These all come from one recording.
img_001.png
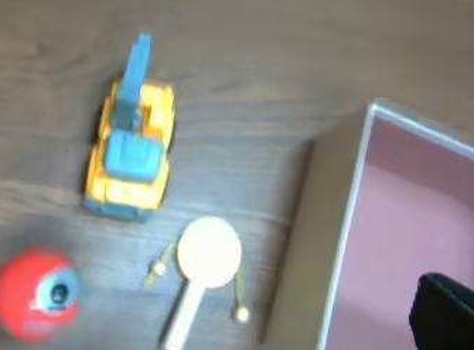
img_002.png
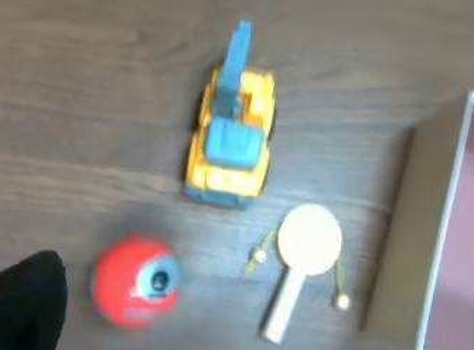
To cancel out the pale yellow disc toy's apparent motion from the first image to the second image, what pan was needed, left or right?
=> right
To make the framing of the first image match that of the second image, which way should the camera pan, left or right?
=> left
